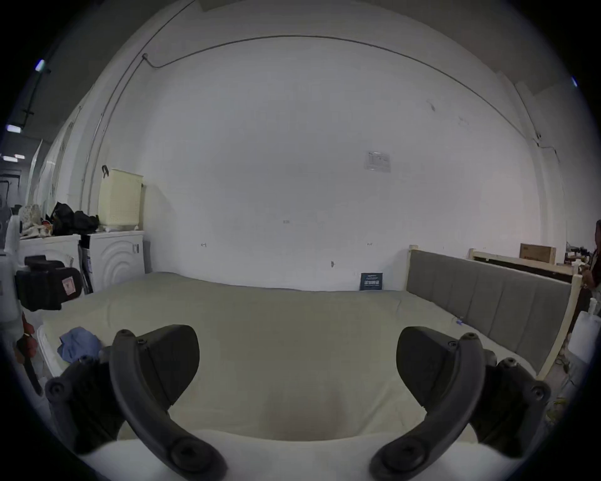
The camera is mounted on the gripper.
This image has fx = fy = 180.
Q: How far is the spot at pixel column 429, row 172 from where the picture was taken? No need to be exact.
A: Estimated at 47 inches.
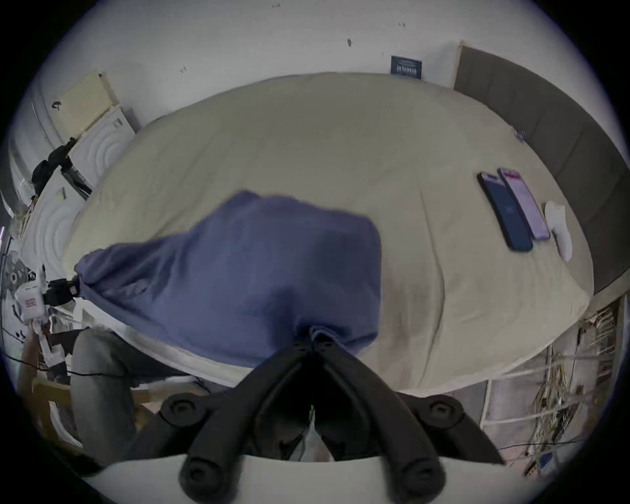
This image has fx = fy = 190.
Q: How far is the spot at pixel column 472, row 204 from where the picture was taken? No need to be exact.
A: Estimated at 8 inches.
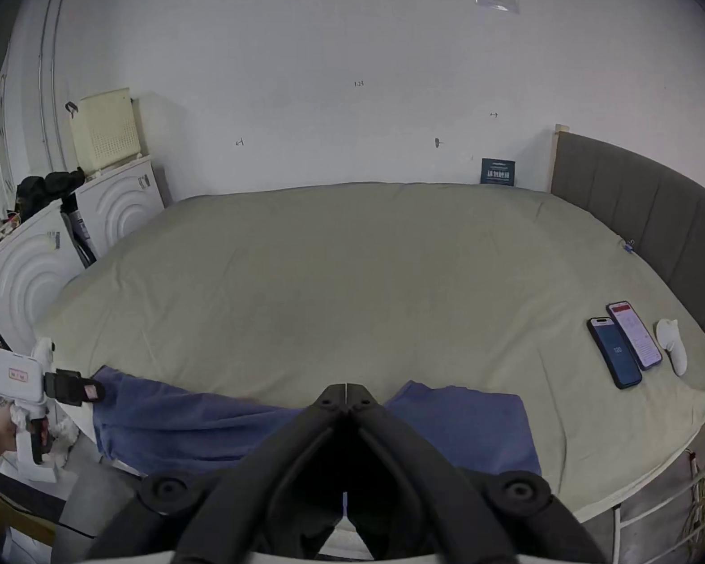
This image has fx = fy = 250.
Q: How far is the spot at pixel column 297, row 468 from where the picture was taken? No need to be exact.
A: Estimated at 2 inches.
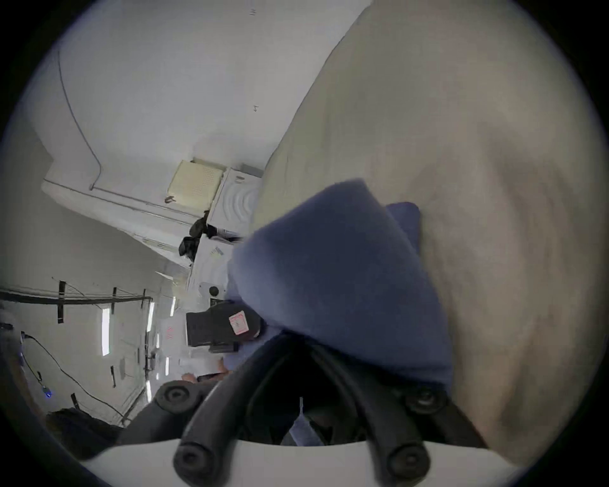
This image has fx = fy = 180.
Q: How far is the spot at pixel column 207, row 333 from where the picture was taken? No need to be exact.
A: Estimated at 6 inches.
